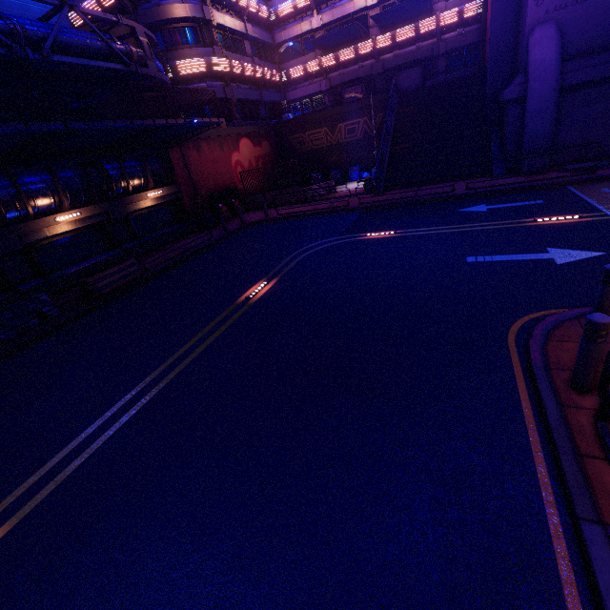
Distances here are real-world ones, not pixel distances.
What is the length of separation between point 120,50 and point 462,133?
19391 mm

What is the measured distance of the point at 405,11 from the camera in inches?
915

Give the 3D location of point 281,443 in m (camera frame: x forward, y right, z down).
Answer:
(4.36, -0.33, 1.98)

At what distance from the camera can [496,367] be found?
4.80 m

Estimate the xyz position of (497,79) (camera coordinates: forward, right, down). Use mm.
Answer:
(17234, 10852, -12737)

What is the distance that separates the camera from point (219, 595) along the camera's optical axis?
2961 mm

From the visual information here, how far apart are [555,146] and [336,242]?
12820 mm

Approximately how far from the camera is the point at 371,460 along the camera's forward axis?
3.86 metres

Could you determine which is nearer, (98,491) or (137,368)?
(98,491)

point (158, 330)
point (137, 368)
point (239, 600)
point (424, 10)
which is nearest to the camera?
point (239, 600)

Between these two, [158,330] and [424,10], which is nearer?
[158,330]

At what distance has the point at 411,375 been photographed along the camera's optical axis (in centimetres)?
503

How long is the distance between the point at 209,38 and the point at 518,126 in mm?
21589

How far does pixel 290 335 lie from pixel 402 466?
3.73 m

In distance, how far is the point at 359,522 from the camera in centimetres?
327

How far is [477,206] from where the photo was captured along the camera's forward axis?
42.3 feet

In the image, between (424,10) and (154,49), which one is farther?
(424,10)

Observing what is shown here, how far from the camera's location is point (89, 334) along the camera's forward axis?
933cm

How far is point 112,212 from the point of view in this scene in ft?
51.1

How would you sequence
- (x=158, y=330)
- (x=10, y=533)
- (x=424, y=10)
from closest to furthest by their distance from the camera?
(x=10, y=533) < (x=158, y=330) < (x=424, y=10)

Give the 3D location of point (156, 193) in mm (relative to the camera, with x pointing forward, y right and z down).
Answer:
(17766, -8633, -6468)

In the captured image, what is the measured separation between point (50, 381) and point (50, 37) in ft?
44.5

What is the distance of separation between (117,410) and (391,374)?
16.8 feet
